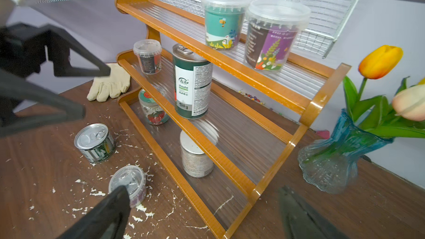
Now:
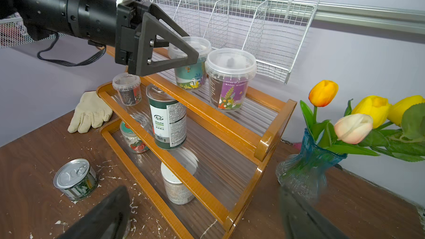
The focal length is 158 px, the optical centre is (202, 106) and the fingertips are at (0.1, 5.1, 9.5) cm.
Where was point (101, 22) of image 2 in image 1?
out of view
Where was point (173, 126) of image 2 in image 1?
[198, 92]
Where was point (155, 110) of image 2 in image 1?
[181, 72]
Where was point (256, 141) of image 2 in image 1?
[304, 103]
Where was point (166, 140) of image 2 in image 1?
[189, 108]
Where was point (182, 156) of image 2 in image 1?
[202, 127]
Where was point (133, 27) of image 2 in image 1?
out of view
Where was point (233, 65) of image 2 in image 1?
[283, 12]
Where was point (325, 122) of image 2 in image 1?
[376, 97]
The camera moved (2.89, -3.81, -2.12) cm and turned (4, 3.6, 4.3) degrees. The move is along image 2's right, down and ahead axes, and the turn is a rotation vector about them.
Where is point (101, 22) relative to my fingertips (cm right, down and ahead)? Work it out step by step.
Same point in image 1: out of view, so can't triangulate
Depth by eye ~ 17.0 cm
Right of the camera ~ -10.9 cm
Down from the camera ~ -8.4 cm
From the fingertips = (right, down, depth) - fingertips = (-10.9, -8.4, 17.0) - (0.1, 5.1, 9.5) = (-11.0, -13.5, 7.5) cm
Is that point where the fingertips would close? no
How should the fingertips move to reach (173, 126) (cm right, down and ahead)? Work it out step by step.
Same point in image 1: (198, 92)
Lens distortion: small, but non-square pixels can throw off triangulation
Depth by eye ~ 30.6 cm
Right of the camera ~ -5.5 cm
Down from the camera ~ 3.7 cm
From the fingertips = (right, down, depth) - fingertips = (-5.5, 3.7, 30.6) - (0.1, 5.1, 9.5) = (-5.6, -1.4, 21.1) cm
Is that point where the fingertips would close? no
